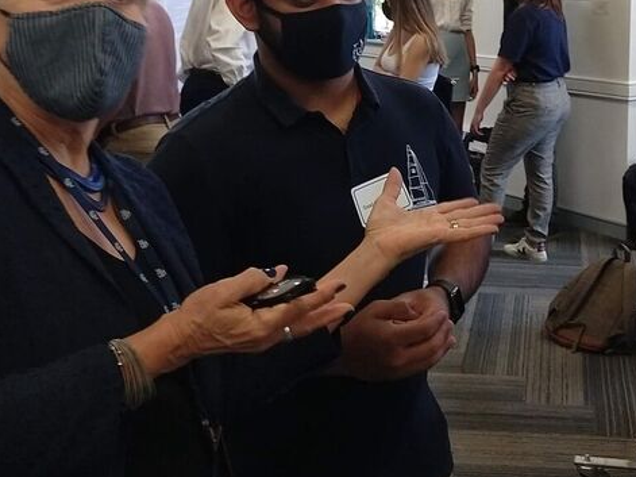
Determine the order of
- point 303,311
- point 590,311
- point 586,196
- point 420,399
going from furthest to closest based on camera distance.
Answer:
1. point 586,196
2. point 590,311
3. point 420,399
4. point 303,311

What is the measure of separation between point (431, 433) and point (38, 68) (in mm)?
786

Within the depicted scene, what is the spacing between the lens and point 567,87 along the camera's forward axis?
585cm

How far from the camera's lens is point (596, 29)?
565 centimetres

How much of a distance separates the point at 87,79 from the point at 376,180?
50 centimetres

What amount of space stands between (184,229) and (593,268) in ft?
11.0

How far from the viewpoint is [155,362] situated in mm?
983

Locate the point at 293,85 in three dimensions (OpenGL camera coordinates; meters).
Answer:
(-0.03, 0.21, -1.48)

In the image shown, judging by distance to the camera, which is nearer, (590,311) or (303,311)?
(303,311)

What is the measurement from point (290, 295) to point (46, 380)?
0.77 ft

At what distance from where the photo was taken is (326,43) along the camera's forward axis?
4.76 ft

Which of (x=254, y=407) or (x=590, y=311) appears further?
(x=590, y=311)

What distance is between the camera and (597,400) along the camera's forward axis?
12.1 ft

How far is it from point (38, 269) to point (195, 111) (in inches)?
22.6

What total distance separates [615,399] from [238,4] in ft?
8.65

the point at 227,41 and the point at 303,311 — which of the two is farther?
the point at 227,41

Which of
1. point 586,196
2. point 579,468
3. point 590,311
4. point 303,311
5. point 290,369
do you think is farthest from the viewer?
point 586,196

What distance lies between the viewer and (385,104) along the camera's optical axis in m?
1.55

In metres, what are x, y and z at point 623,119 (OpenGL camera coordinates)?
(1.63, 0.63, -5.54)

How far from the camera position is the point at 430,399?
1.58 metres

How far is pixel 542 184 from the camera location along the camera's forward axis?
5496 mm

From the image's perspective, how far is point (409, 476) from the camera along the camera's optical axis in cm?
150

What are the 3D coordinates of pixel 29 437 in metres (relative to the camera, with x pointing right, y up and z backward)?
(-0.24, -0.17, -0.93)
